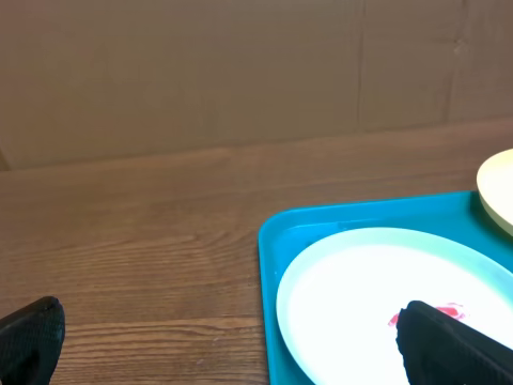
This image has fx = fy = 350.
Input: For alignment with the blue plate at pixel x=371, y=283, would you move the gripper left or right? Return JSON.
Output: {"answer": "right"}
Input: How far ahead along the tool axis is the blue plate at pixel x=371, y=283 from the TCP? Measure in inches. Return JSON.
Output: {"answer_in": 6.6}
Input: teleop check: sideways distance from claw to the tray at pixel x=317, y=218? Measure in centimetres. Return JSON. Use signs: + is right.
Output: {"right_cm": 9.6}
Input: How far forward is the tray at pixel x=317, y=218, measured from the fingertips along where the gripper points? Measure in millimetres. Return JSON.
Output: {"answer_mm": 265}
